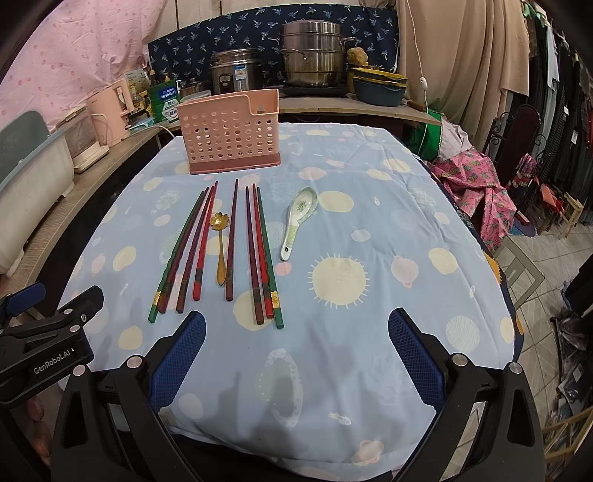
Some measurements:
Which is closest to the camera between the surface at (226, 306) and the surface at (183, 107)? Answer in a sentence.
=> That would be the surface at (226, 306).
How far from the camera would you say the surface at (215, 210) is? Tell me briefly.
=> Close to 331mm.
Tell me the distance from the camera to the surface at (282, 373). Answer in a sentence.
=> I'd say 180mm.
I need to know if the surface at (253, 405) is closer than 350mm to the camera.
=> Yes.
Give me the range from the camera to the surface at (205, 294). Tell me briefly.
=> Maybe 235mm.
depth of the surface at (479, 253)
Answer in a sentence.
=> The surface at (479, 253) sits about 260mm away.
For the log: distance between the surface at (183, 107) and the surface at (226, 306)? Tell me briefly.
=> About 342mm.
